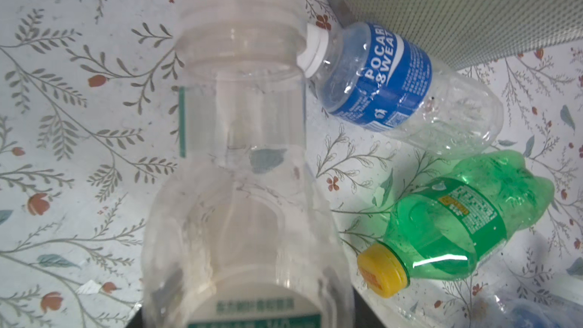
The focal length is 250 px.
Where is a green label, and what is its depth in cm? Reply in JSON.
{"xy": [474, 210], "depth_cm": 17.0}
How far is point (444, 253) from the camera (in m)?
0.167
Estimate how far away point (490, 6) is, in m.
0.135
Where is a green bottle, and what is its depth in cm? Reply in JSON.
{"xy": [451, 222], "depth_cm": 16.9}
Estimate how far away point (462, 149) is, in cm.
18.3
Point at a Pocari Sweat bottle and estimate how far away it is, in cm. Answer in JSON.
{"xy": [391, 90], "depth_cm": 15.3}
